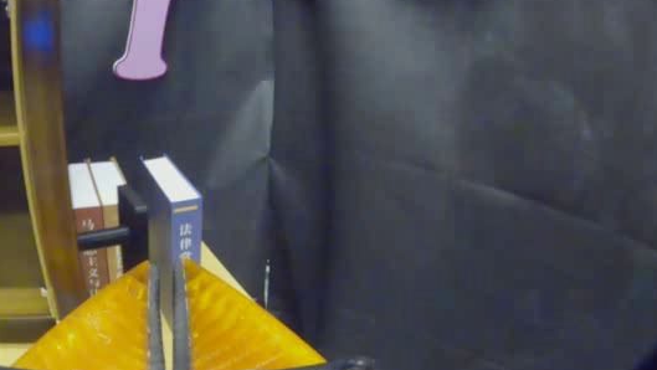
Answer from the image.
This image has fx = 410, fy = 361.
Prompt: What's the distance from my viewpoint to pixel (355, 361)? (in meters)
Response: That's 0.084 m.

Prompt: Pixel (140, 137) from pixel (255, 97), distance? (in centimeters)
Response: Roughly 36.3 cm in a straight line.

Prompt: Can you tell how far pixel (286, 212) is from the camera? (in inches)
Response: It's roughly 46.6 in from the lens.

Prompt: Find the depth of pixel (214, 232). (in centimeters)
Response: 127.9 cm, roughly.

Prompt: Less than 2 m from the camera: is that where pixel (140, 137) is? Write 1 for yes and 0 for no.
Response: 1

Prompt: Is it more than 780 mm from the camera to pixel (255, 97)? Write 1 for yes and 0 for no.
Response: 1

